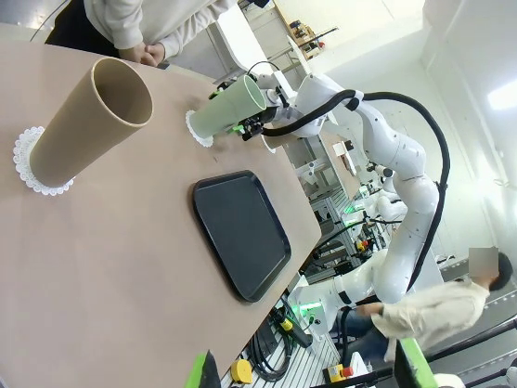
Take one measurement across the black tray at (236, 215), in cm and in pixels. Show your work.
Real span ≈ 26.5 cm
Edges: (217, 176), (269, 285)
Apparent span = √((269 - 217)² + (285 - 176)²) = 121 px
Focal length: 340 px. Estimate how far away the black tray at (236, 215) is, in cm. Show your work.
Depth = focal length · real span / apparent span = 340 · 26.5 / 121 = 74.5 cm
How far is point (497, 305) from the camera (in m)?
3.95
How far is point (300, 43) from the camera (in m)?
4.07
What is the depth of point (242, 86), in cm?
66.6
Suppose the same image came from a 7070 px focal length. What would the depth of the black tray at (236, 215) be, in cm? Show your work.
Depth = focal length · real span / apparent span = 7070 · 26.5 / 121 = 1548.4 cm
